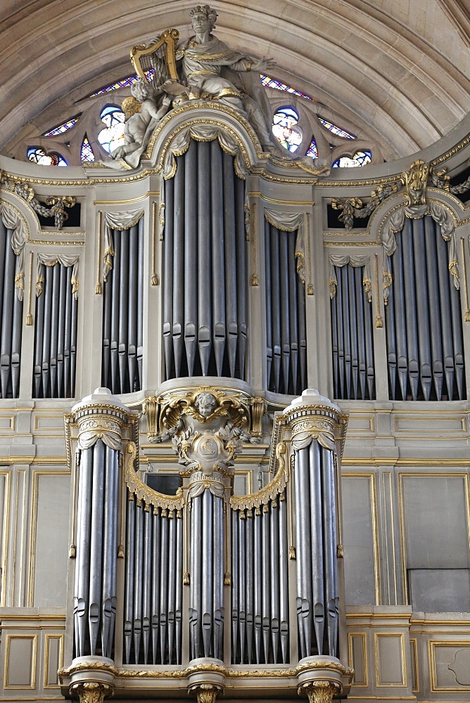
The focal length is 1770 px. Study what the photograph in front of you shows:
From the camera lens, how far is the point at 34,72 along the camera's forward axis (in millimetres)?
23938

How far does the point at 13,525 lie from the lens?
2012cm

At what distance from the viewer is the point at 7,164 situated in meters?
22.2

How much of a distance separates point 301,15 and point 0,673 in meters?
11.1

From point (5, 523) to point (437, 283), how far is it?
5950 mm

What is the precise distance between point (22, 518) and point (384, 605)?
14.4ft

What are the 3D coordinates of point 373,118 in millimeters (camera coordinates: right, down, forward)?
(1911, -3207, 24375)

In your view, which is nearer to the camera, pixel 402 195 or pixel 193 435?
pixel 193 435

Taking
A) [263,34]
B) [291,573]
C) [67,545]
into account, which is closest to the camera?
[291,573]

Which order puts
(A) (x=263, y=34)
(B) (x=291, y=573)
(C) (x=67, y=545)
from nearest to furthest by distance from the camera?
1. (B) (x=291, y=573)
2. (C) (x=67, y=545)
3. (A) (x=263, y=34)

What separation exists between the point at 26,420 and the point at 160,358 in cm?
176

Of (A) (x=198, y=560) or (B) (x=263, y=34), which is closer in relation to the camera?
(A) (x=198, y=560)

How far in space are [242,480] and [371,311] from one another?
279 cm

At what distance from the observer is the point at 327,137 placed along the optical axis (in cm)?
2458

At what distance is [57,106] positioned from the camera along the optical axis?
80.1ft

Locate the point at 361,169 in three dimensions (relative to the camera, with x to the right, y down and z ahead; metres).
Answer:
(1.60, -2.30, 22.28)

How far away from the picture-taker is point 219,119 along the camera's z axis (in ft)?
71.1

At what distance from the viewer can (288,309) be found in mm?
21281

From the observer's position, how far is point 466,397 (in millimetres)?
20938

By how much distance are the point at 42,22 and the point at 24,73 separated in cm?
74

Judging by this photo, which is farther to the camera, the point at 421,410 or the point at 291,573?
the point at 421,410

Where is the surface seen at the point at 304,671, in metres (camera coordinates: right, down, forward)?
(0.64, 2.96, 16.41)

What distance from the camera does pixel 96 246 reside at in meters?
21.6
